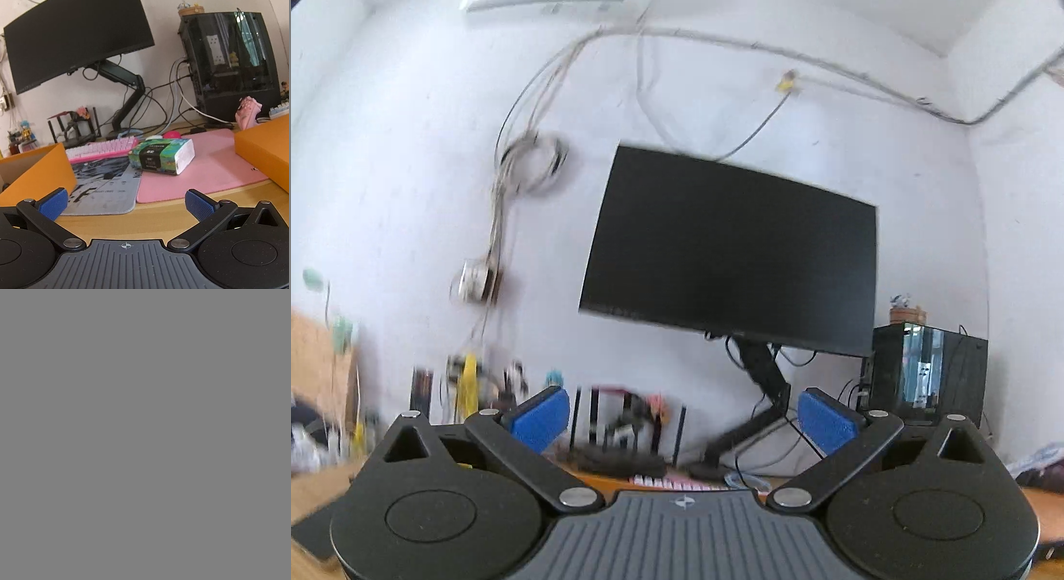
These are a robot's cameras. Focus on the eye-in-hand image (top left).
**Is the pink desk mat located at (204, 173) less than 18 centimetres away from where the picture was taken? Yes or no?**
no

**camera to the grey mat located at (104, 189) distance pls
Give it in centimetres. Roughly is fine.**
The camera is 39 centimetres from the grey mat located at (104, 189).

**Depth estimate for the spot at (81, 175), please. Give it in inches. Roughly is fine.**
19 inches or so.

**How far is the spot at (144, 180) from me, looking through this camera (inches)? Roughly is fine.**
The depth is 15 inches.

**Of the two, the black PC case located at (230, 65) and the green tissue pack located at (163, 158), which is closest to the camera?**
The green tissue pack.

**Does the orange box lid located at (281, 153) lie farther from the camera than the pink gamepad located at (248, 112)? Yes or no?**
no

